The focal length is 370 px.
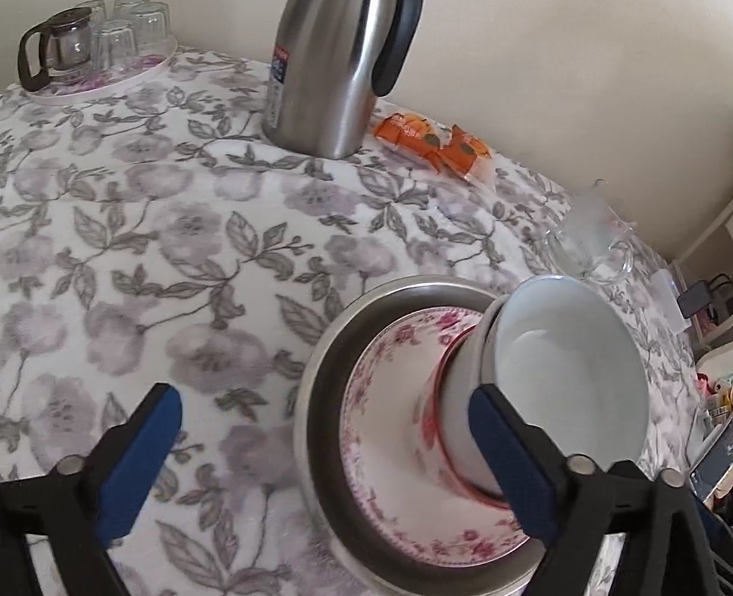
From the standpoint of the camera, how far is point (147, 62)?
0.400 m

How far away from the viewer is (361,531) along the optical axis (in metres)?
0.175

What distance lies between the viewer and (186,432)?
0.218 metres

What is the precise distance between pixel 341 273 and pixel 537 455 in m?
0.262

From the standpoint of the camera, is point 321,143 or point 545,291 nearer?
point 545,291

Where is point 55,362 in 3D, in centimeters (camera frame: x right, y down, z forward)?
(-22.8, 5.1, 20.3)

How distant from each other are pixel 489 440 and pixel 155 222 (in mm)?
314

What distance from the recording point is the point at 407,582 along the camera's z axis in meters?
0.163

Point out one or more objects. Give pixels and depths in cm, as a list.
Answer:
- grey-and-lilac floral cloth (82, 260): 24.8 cm

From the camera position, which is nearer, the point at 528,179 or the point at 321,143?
the point at 321,143

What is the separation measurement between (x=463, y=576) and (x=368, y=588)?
6.9cm

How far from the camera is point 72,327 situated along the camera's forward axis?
0.723ft

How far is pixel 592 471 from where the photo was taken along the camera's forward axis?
0.229ft

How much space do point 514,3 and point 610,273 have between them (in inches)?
16.47

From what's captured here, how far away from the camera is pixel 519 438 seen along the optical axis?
8.6 cm

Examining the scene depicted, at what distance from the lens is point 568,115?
0.498 meters

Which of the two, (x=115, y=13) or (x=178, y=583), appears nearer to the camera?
(x=178, y=583)

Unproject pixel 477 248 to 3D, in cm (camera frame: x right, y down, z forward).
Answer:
(12.5, -5.4, 40.1)
